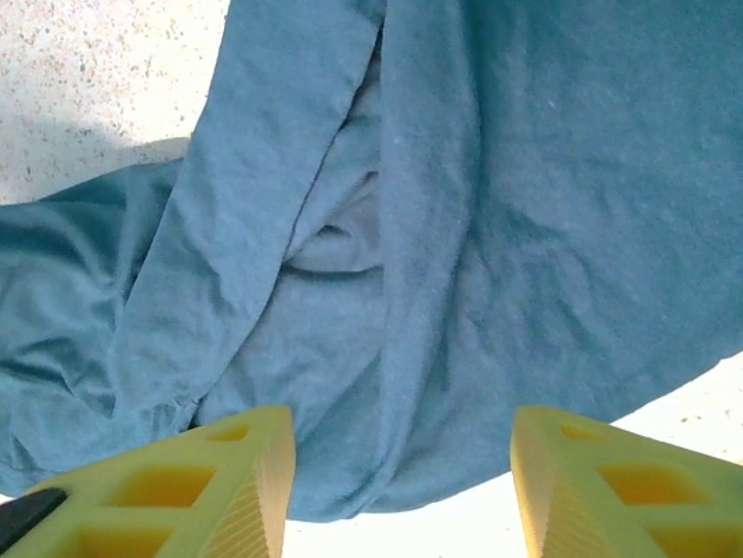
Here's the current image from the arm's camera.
how far to the wrinkled cloth near (507, 164) from the fingertips
I need it in meters. Round it. Leave out the unit.
0.16
